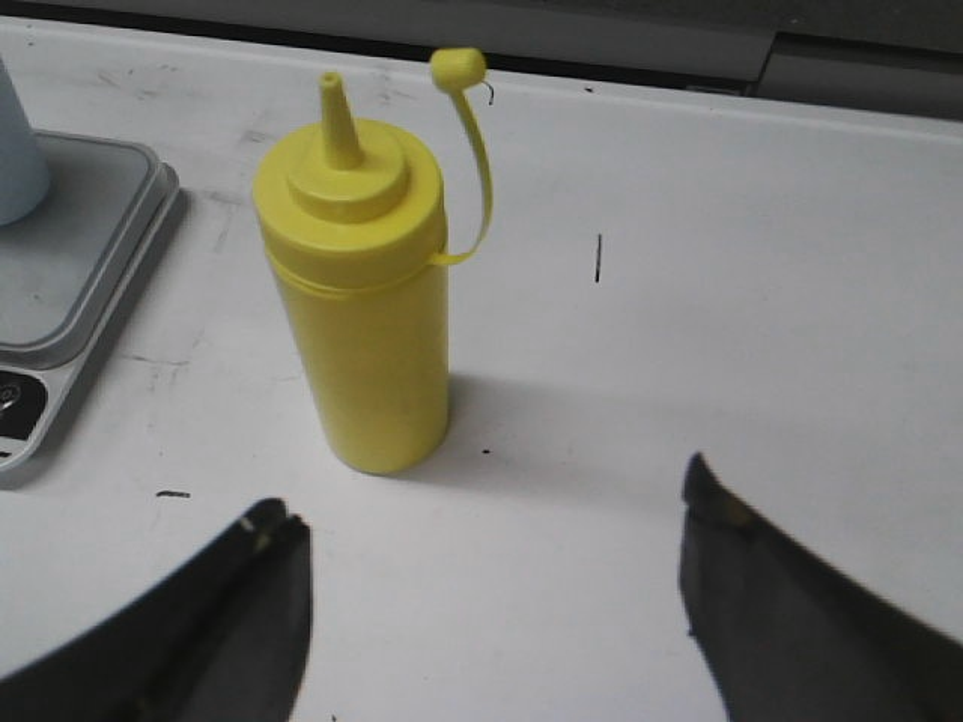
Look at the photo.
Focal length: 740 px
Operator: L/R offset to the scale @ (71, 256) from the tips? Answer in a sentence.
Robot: The left/right gap between the gripper fingers and the scale measures 0.209 m to the left.
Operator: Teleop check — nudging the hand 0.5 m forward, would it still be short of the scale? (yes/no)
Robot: No
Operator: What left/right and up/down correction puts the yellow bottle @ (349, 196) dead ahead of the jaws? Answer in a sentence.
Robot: Relative to where the gripper currently aims, the yellow bottle lies 0.042 m to the left and 0.034 m up.
